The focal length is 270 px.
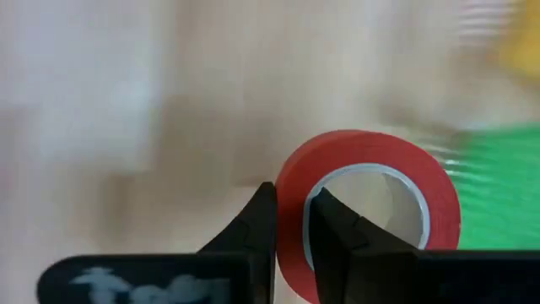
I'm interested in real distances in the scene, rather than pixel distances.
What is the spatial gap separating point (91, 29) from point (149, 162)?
0.191 ft

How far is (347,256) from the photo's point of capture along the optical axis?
0.065m

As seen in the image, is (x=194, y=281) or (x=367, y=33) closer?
(x=194, y=281)

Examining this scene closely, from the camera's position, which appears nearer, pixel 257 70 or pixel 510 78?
pixel 257 70

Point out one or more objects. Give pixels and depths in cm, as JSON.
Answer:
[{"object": "red tape roll", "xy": [363, 203], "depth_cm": 15.1}]

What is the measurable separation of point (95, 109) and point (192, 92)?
0.040 m

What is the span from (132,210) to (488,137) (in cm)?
21.3

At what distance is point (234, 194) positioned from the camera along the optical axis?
5.26 inches

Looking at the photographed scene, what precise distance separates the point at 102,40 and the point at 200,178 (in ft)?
0.229

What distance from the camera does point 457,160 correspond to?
0.170m

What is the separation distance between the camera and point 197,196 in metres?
0.129

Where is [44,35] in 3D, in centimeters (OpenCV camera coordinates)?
(-8.6, -4.4, 10.5)

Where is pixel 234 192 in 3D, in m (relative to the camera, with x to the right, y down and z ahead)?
(-0.017, 0.020, 0.134)

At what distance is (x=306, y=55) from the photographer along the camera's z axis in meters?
0.136

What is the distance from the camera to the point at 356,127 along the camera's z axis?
0.149 metres

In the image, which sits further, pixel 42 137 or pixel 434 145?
pixel 434 145

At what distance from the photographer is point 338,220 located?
0.248 ft

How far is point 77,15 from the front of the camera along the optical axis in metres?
0.107
